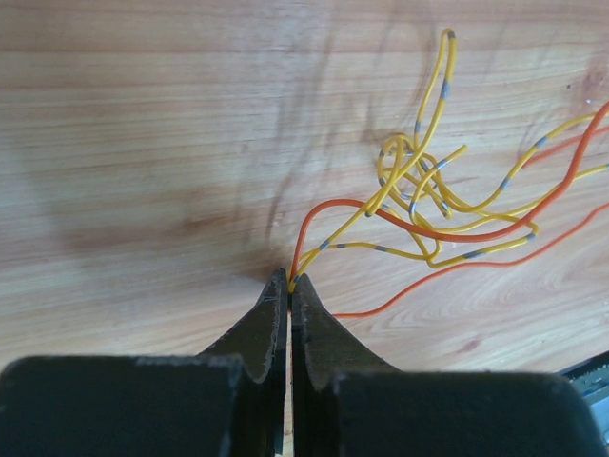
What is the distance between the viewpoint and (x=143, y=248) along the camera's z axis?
0.391ft

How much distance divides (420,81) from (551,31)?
5.0 cm

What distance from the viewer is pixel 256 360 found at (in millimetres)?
73

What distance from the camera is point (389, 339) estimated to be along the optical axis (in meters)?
0.218

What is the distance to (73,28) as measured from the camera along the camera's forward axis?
0.080m

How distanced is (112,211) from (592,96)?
17.9cm

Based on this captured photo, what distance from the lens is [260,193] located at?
0.408ft

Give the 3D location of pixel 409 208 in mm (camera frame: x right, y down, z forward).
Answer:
(38, -7, 150)

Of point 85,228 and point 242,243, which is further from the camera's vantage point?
point 242,243

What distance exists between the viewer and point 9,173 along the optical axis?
0.092 meters

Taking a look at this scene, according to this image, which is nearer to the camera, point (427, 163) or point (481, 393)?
point (481, 393)

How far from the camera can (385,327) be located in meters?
0.209

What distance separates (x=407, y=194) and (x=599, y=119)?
3.49 inches

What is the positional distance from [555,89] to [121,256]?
0.523ft

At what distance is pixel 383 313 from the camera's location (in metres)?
0.199

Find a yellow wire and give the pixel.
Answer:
(416,181)

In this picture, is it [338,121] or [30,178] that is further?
[338,121]

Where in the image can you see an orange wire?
(563, 187)

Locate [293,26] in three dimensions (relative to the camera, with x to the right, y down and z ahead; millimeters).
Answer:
(-3, -48, 98)
